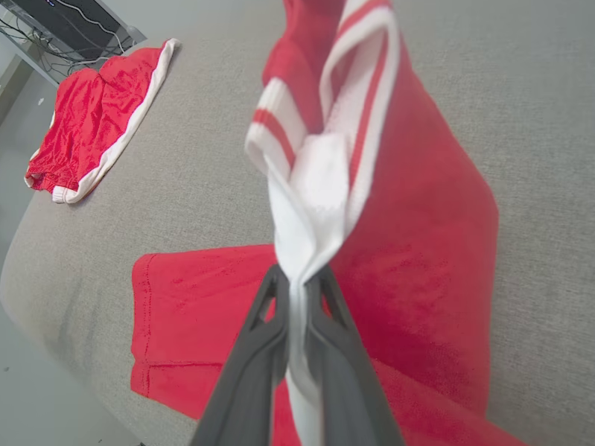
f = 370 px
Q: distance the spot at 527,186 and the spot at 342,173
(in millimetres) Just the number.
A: 159
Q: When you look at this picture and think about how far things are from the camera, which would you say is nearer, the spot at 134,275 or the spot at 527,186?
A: spot at 527,186
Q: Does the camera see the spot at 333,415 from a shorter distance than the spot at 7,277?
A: Yes
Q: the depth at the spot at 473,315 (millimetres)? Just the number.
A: 174
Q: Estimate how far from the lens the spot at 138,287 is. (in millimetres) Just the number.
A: 302
